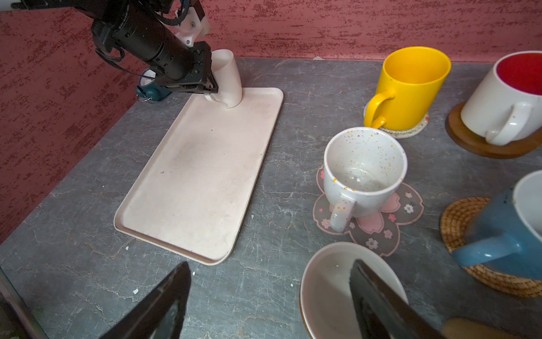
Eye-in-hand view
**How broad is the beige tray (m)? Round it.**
0.39 metres.

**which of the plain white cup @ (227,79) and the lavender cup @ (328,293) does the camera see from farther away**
The plain white cup.

